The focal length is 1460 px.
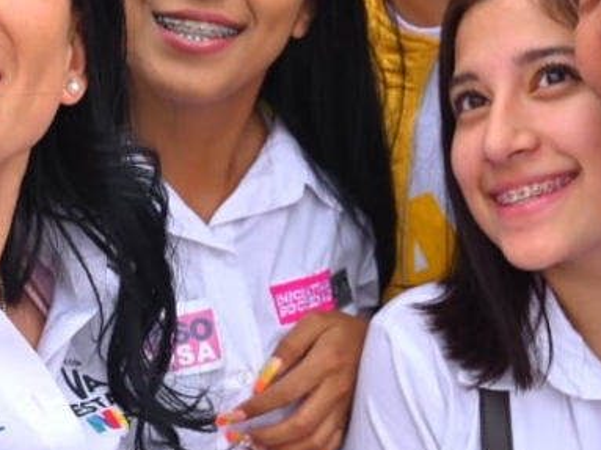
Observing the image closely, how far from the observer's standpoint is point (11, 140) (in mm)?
1738

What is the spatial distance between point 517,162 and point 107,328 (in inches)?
27.5

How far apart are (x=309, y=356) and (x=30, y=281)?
61 centimetres

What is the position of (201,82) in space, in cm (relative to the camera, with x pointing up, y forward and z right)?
(24, 250, -17)

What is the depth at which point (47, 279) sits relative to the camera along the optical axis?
80.2 inches

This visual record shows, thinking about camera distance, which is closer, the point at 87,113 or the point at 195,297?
the point at 87,113

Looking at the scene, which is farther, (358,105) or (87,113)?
(358,105)

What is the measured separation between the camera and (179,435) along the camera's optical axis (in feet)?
7.41

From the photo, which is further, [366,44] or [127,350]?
[366,44]

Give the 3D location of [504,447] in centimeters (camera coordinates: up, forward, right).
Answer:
(-33, 230, 30)

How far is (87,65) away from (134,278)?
319mm

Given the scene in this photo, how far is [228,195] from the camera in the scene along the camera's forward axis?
2.66m

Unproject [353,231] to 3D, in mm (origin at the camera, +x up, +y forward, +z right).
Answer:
(-11, 2763, 98)

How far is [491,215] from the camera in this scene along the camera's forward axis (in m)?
2.34

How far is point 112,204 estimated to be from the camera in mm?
2132

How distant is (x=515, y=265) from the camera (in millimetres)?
2359

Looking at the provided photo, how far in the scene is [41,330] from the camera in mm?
1995

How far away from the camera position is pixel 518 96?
2.34 metres

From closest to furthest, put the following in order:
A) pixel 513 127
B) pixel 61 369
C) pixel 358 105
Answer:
1. pixel 61 369
2. pixel 513 127
3. pixel 358 105

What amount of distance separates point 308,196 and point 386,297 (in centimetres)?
29

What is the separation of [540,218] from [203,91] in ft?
2.01

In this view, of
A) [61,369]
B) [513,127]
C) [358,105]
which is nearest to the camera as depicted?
[61,369]

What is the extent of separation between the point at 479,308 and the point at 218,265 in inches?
17.9
